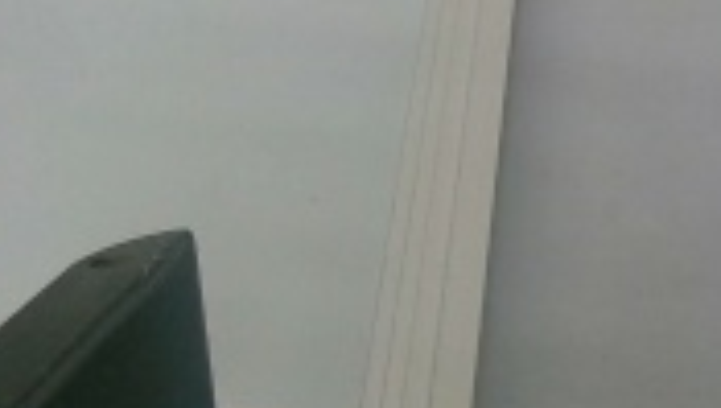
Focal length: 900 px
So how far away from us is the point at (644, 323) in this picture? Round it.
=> 0.15 metres
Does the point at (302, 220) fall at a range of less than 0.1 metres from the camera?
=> No
